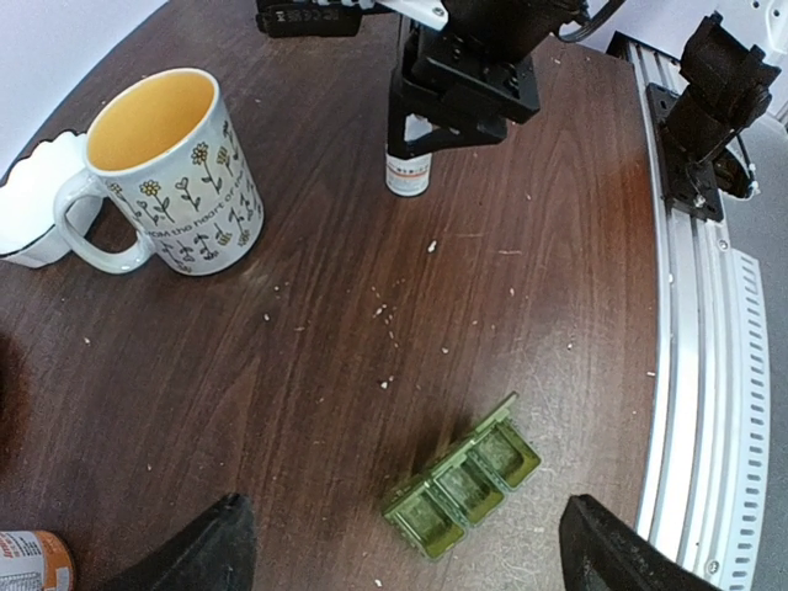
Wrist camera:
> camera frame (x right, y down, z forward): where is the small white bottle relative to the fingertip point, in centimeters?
(0.0, -14.8, 19.4)
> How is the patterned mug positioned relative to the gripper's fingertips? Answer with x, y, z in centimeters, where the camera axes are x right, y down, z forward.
(-11.3, -11.7, 11.6)
